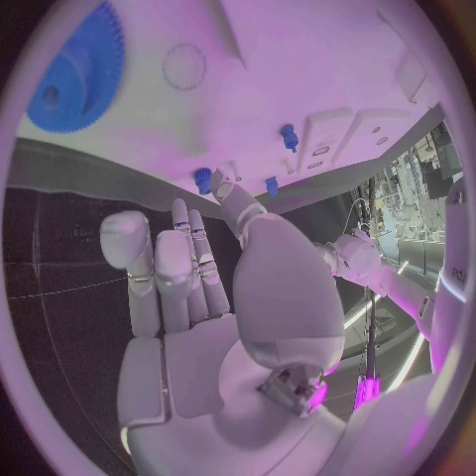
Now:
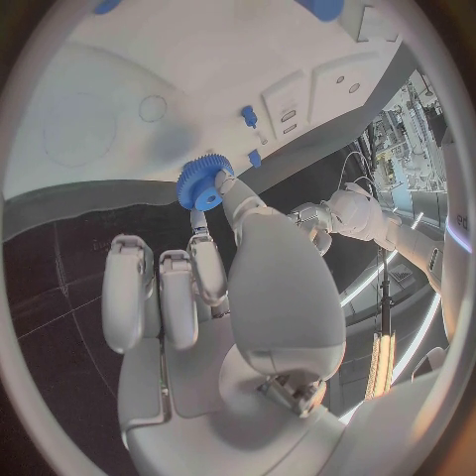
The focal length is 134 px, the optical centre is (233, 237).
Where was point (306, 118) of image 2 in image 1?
[331, 158]
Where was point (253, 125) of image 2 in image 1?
[293, 148]
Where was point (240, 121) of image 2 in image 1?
[278, 140]
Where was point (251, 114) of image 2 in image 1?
[292, 135]
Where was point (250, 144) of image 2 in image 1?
[274, 169]
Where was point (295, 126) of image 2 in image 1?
[320, 163]
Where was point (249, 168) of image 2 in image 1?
[262, 193]
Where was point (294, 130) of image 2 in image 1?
[317, 167]
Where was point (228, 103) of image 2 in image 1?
[274, 111]
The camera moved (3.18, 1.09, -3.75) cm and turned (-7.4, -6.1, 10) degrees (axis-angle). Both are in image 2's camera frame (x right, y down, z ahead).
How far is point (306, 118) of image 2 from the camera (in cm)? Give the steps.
Match in image 1: (331, 158)
Lens distortion: too large to triangulate
Estimated depth ≈ 17.0 cm
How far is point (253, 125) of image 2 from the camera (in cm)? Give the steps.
Match in image 1: (293, 148)
Lens distortion: too large to triangulate
Estimated depth ≈ 13.2 cm
